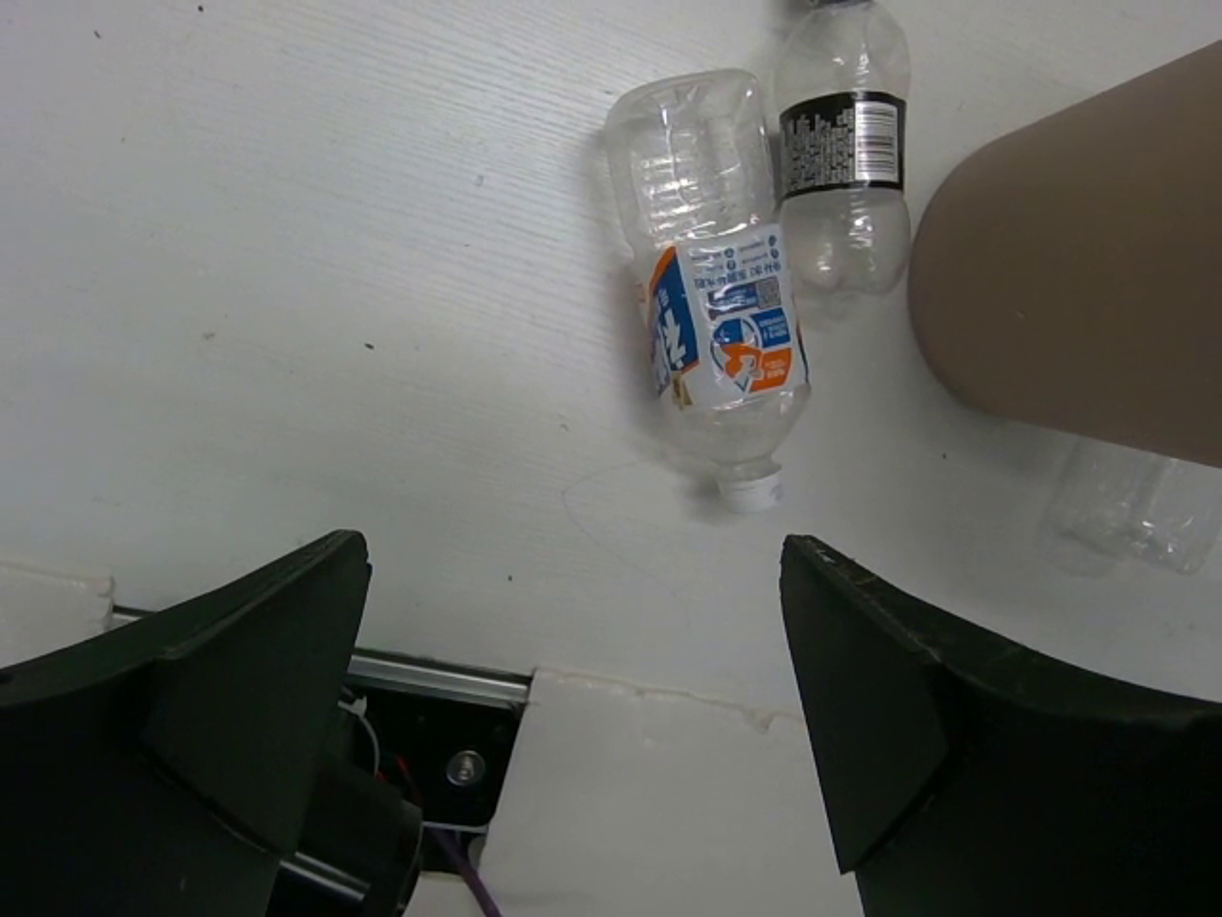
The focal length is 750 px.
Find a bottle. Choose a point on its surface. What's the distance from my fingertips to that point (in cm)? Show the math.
Where the fingertips would meet: at (569, 550), depth ≈ 14.9 cm
Bottle: at (690, 161), depth ≈ 31.7 cm
Forward = object depth - fingertip depth = 31.7 - 14.9 = 16.8 cm
Right of the fingertips ≈ 4.5 cm
Down from the fingertips ≈ -14.6 cm
Straight-line distance = sqrt(forward^2 + right^2 + down^2) = sqrt(16.8^2 + 4.5^2 + (-14.6)^2) = 22.7 cm
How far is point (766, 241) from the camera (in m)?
0.320
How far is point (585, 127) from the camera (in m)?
0.357
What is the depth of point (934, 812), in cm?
8.2
